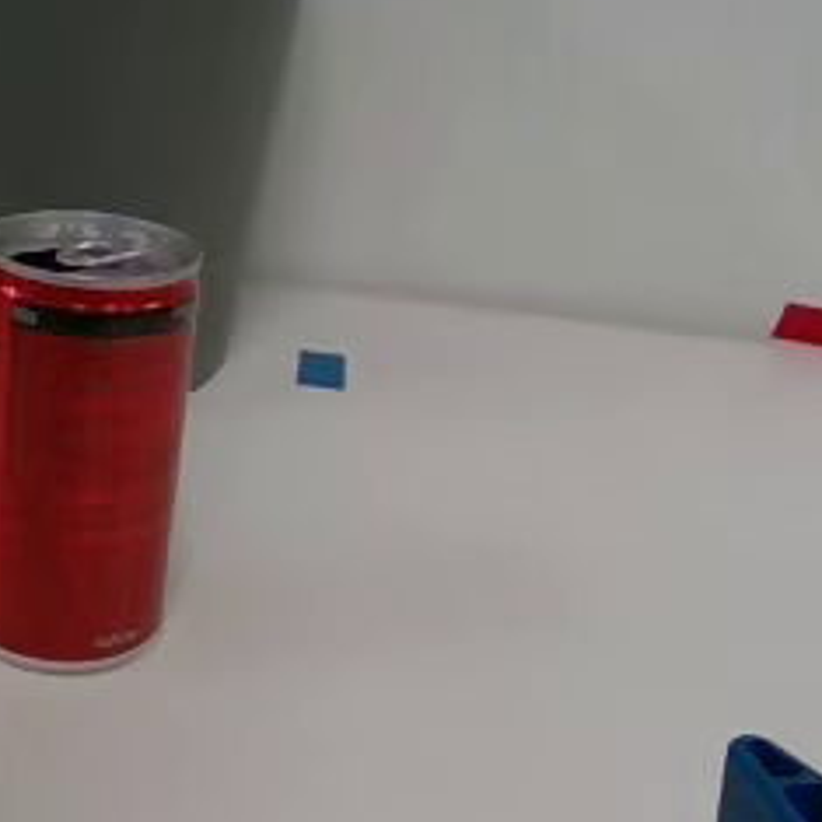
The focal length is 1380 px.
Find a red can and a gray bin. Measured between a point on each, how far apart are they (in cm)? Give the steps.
Red can: pixel (82, 438), depth ≈ 31.4 cm
Gray bin: pixel (47, 40), depth ≈ 42.3 cm
Difference across the image ≈ 12.1 cm
Depth difference = 42.3 − 31.4 = 10.9 cm
Distance = √(difference across the image² + depth difference²) = √(12.1² + 10.9²) = 16.3 cm
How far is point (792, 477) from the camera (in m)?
0.51
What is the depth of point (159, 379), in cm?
31.7
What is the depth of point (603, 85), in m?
0.61
